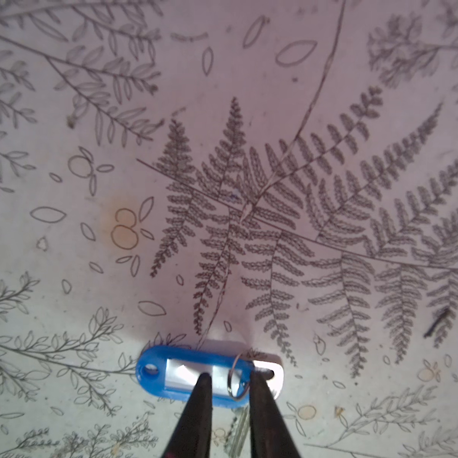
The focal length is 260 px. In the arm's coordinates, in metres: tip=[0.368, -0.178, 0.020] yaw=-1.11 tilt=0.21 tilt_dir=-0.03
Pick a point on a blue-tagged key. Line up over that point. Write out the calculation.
Blue-tagged key: pixel (162, 370)
Where the gripper would land: (227, 368)
Gap right in the picture ≈ -0.025 m
Gap up in the picture ≈ 0.000 m
Picture right, in the arm's axes = (cos(yaw), sin(yaw)) = (cos(-1.11), sin(-1.11)) = (0.445, -0.896)
Picture up, in the arm's axes = (-sin(yaw), cos(yaw)) = (0.896, 0.445)
Move = gap right × picture right + gap up × picture up = -0.025 × (0.445, -0.896) + 0.000 × (0.896, 0.445) = (-0.011, 0.022) m
New position = tip + move = (0.368, -0.178) + (-0.011, 0.022) = (0.357, -0.156) m
Distance to move = √((-0.011)² + 0.022²) = 0.025 m
Lined up already (within 0.02 m)? 0.025 ≥ 0.02, so no
